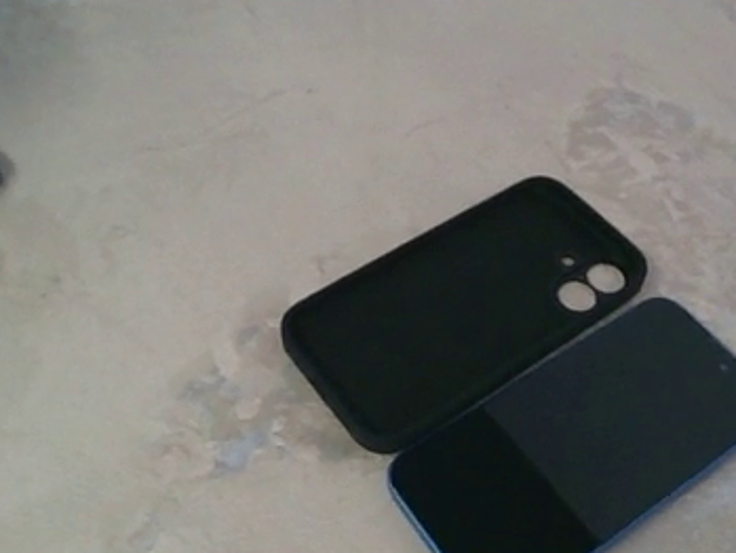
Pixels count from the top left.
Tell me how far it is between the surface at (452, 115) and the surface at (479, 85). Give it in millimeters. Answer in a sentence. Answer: As the crow flies, the surface at (452, 115) to the surface at (479, 85) is 28 mm.
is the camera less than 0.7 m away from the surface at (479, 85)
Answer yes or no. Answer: Yes.
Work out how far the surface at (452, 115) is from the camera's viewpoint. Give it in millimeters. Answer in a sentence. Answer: Looking through the camera, the surface at (452, 115) is about 424 mm away.
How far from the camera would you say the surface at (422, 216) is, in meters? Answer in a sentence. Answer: The estimated depth of the surface at (422, 216) from the camera is 0.383 m.
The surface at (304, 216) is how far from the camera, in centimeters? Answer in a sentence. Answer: From where the picture was taken, the surface at (304, 216) is about 38.3 cm away.
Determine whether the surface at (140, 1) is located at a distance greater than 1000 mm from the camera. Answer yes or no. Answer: No.
